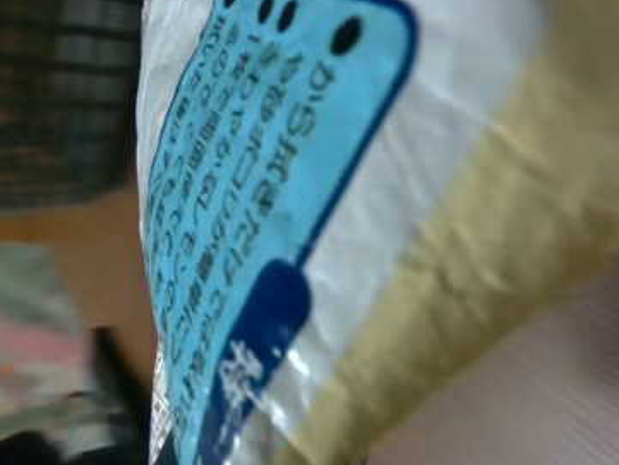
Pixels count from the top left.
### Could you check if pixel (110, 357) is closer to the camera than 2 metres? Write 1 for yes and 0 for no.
1

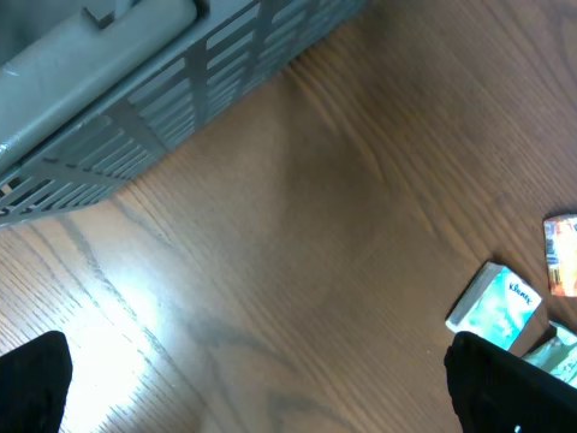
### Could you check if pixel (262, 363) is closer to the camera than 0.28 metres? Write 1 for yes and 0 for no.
0

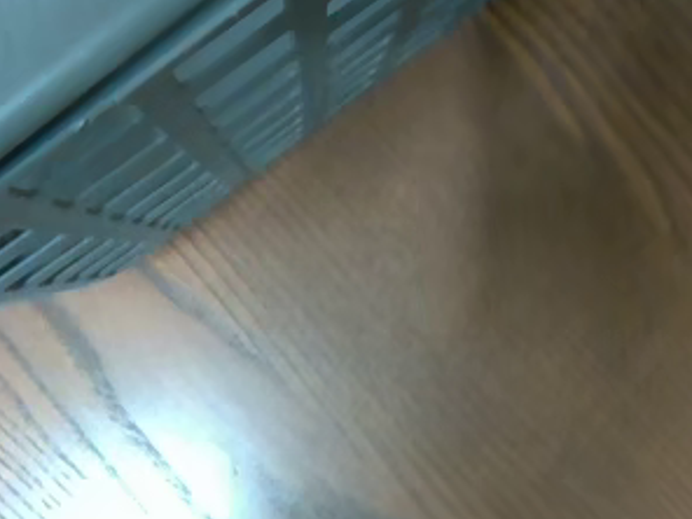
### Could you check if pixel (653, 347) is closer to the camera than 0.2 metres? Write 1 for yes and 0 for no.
0

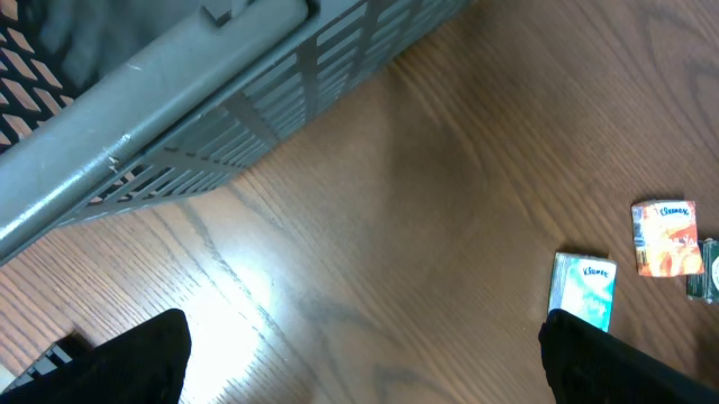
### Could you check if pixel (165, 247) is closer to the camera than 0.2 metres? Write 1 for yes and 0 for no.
0

